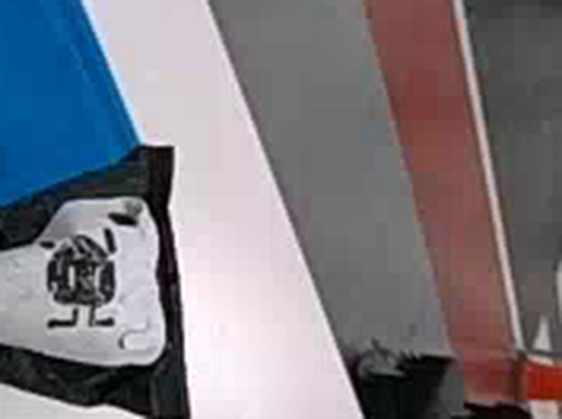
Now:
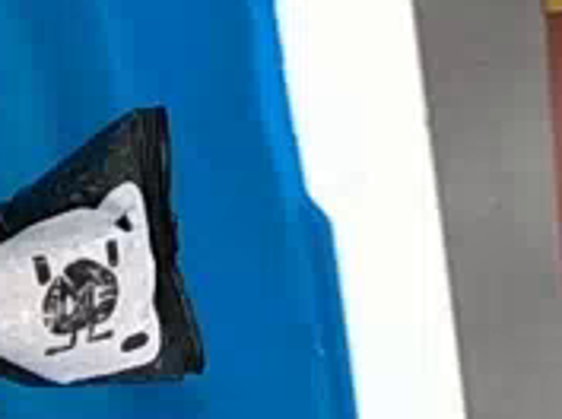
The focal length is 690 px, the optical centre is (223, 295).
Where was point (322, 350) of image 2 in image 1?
[87, 79]
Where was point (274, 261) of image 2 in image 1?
[24, 6]
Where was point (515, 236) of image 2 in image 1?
[334, 58]
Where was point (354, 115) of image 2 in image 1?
out of view
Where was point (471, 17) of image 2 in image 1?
out of view
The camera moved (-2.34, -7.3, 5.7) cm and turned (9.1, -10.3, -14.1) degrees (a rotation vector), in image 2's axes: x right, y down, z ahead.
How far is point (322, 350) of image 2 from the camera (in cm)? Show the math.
Match in image 1: (87, 79)
Lens distortion: small
With the camera's turn undone = (87, 79) rotated by (-9.1, 10.3, 14.1) degrees = (255, 186)
Disparity in y = 186 - 350 = -164 px
Pixels from centre = 186 - 295 = -109 px
Depth = (focal length * move down - pixels from centre * move ahead) / disparity = (690 * (-7.3) - (-109) * 5.7) / (-164) = (-5037 - (-621.3)) / (-164) = -4415.7 / (-164) = 26.9 cm
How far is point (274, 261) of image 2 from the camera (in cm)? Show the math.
Match in image 1: (24, 6)
Lens distortion: small
With the camera's turn undone = (24, 6) rotated by (-9.1, 10.3, 14.1) degrees = (216, 111)
Disparity in y = 111 - 261 = -150 px
Pixels from centre = 111 - 295 = -184 px
Depth = (focal length * move down - pixels from centre * move ahead) / disparity = (690 * (-7.3) - (-184) * 5.7) / (-150) = (-5037 - (-1048.8)) / (-150) = -3988.2 / (-150) = 26.6 cm
